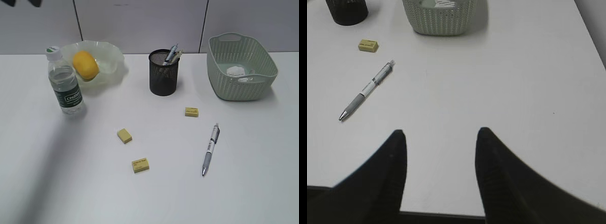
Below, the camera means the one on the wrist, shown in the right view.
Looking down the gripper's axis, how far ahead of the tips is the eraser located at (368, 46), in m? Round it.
Depth-wise, along the approach, the eraser located at (368, 46) lies in front of the fingers by 0.39 m.
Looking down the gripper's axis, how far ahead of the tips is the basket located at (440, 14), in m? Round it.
Depth-wise, along the approach, the basket located at (440, 14) lies in front of the fingers by 0.39 m.
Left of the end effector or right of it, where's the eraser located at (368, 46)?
To center on the eraser located at (368, 46), the arm must translate left.
